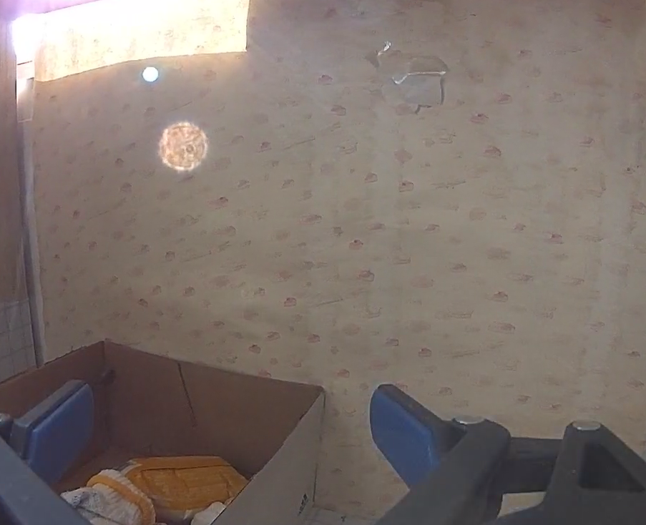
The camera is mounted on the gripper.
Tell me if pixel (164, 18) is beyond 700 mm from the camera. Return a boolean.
False
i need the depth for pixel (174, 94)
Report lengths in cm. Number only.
40.7
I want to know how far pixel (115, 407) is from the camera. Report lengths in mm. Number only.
487
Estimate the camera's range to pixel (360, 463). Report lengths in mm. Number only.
420
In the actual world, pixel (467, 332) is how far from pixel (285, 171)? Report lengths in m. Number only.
0.176
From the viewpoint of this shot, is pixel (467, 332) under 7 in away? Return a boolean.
False
